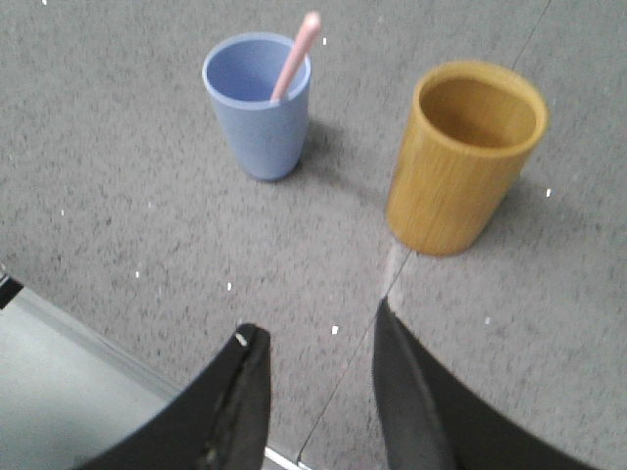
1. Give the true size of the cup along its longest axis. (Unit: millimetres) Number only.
114
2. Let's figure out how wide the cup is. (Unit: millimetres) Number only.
70
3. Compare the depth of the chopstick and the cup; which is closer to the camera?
chopstick
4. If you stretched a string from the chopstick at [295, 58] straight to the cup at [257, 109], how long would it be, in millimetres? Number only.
64
